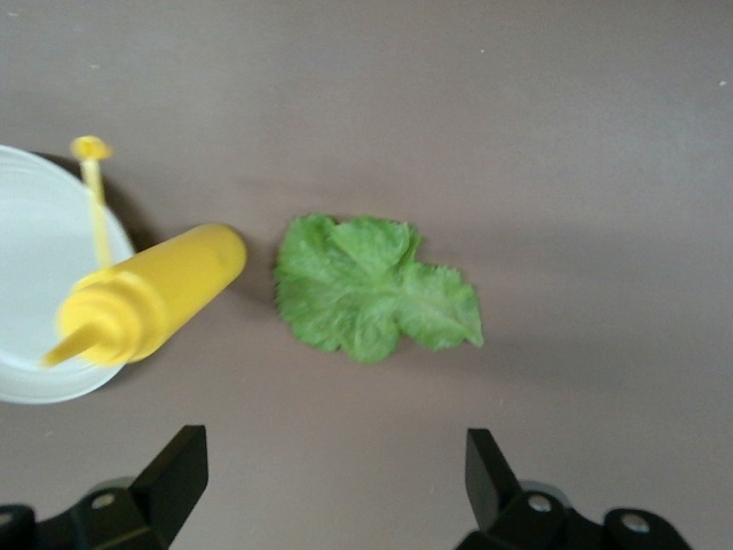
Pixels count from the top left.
In the frame, the lettuce leaf relative to the bottle is on the right.
Camera depth of the bottle relative to the lettuce leaf: closer.
